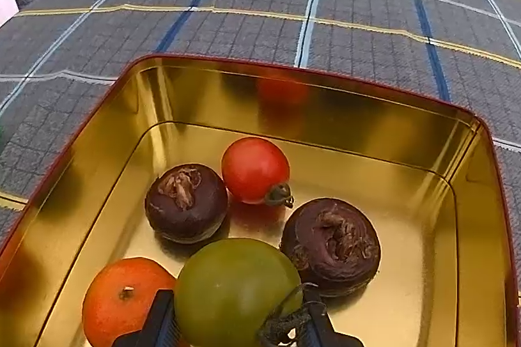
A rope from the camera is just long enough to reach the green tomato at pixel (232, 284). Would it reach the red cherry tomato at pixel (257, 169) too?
No
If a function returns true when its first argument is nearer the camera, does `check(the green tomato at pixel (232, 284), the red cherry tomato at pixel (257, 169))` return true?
Yes
